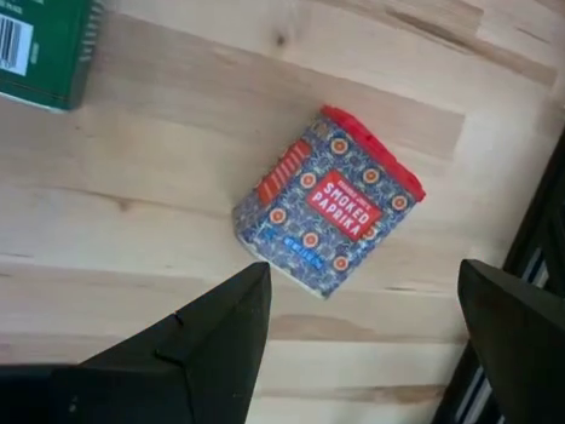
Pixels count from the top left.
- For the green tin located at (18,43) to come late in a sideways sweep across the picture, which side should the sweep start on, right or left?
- Right.
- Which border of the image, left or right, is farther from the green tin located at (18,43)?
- Right.
